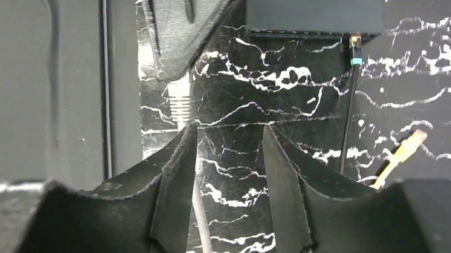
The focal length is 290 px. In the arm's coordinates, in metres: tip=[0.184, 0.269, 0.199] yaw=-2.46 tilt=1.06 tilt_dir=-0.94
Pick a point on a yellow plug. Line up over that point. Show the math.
Yellow plug: pixel (409, 145)
Where the gripper would land: (218, 141)
Gap right in the picture ≈ 0.222 m
Gap up in the picture ≈ -0.007 m
Picture right, in the arm's axes = (cos(yaw), sin(yaw)) = (cos(-2.46), sin(-2.46)) = (-0.777, -0.630)
Picture up, in the arm's axes = (-sin(yaw), cos(yaw)) = (0.630, -0.777)
Move = gap right × picture right + gap up × picture up = 0.222 × (-0.777, -0.630) + (-0.007) × (0.630, -0.777) = (-0.177, -0.134) m
Target = tip + move = (0.184, 0.269) + (-0.177, -0.134) = (0.007, 0.135) m
Distance to move = √((-0.177)² + (-0.134)²) = 0.222 m
Lined up to begin with (within 0.02 m)? 0.222 ≥ 0.02, so no
